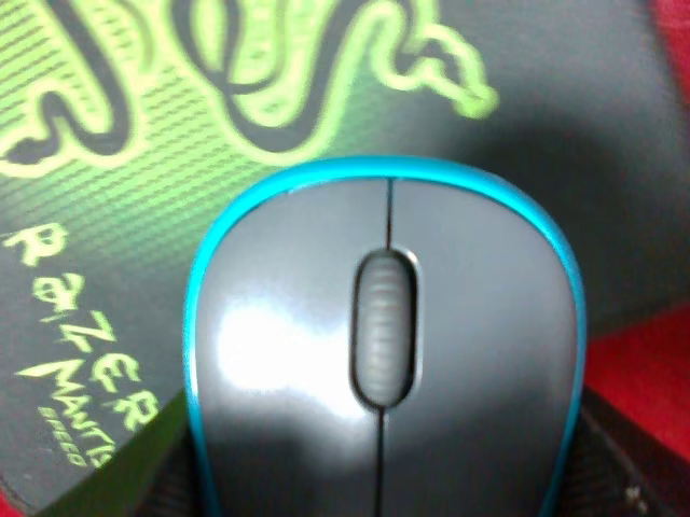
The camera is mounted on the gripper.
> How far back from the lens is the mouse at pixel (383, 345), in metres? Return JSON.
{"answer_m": 0.086}
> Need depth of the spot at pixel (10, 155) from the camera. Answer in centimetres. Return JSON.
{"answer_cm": 19.2}
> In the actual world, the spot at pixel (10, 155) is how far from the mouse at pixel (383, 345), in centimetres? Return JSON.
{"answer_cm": 15.4}
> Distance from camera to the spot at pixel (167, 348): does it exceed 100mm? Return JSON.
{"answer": true}
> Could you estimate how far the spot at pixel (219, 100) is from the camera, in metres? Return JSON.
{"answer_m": 0.183}
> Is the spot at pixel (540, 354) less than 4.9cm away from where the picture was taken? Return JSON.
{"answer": false}
